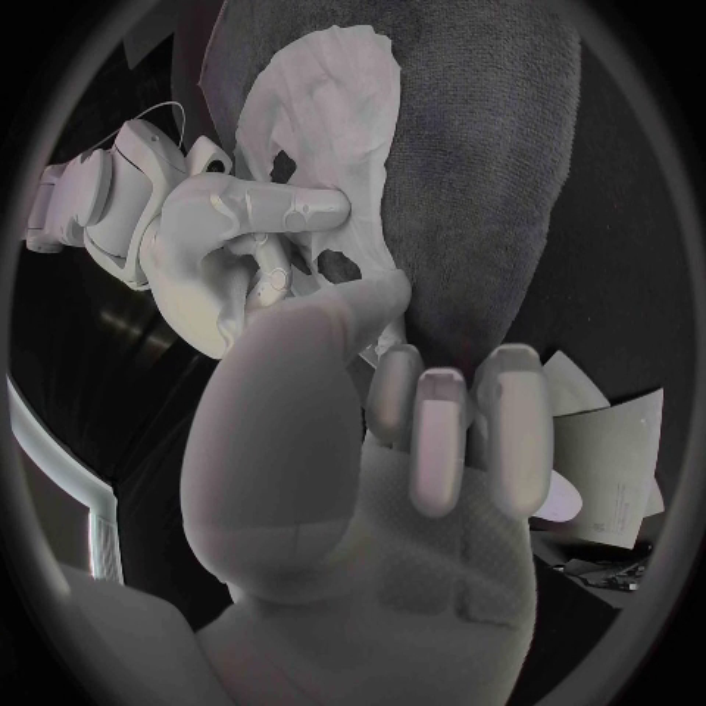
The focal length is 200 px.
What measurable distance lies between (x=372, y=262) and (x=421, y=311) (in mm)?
38

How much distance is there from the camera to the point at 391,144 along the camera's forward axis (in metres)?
0.068

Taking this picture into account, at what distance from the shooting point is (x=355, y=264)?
132mm

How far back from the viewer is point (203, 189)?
0.254 feet

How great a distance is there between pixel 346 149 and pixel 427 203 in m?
0.046

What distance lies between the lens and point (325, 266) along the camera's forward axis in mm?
159

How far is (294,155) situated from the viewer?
103 mm

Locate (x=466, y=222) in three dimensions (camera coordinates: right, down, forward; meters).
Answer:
(0.045, -0.043, 0.067)

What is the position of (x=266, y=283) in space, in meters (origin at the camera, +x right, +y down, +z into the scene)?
(-0.063, -0.042, 0.134)

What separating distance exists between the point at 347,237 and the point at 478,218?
0.081m

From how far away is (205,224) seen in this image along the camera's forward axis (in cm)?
8.7

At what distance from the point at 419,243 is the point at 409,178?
0.084 ft

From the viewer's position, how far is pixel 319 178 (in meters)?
0.104

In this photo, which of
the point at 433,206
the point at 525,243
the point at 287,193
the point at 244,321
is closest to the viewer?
the point at 525,243

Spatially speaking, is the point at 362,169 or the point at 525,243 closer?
the point at 525,243

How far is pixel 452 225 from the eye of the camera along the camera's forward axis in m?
0.072

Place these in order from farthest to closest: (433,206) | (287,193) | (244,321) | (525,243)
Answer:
(244,321) > (287,193) > (433,206) > (525,243)

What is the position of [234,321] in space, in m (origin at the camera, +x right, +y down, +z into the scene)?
(-0.081, -0.019, 0.121)

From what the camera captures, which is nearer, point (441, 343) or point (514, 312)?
point (514, 312)

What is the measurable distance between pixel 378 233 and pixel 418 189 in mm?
32

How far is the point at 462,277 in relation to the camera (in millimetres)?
82

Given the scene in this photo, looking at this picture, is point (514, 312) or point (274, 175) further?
point (274, 175)
